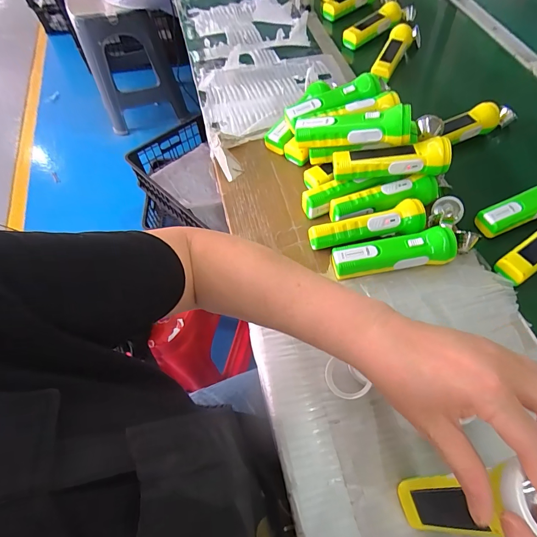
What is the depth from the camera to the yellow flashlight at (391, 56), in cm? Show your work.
Edges: (409, 25), (376, 76)
Actual size across the view ≈ 12.6 cm
Apparent size = √((409 − 376)² + (76 − 25)²) = 61 px
Focal length ≈ 340 px
Distance = focal length × actual size ÷ apparent size = 340 × 12.6 ÷ 61 = 70.2 cm
